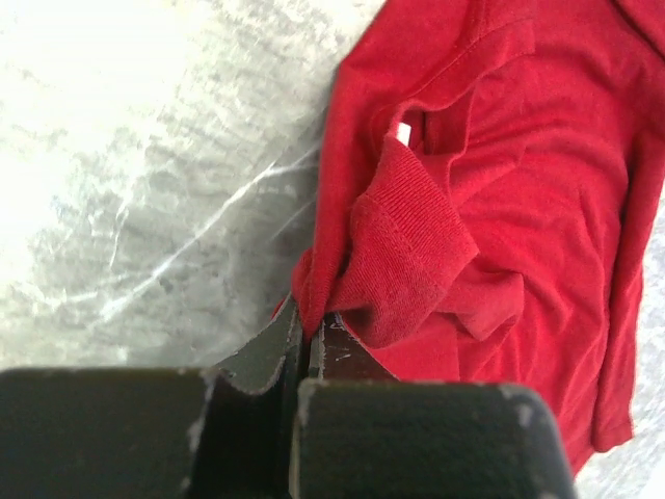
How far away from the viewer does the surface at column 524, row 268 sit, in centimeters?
~29.4cm
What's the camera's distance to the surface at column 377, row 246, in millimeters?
~139mm
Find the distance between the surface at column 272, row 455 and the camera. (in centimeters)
~6.0cm
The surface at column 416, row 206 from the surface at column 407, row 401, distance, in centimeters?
~11.9cm
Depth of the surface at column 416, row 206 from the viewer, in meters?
~0.145m
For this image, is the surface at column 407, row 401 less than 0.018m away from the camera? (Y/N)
N
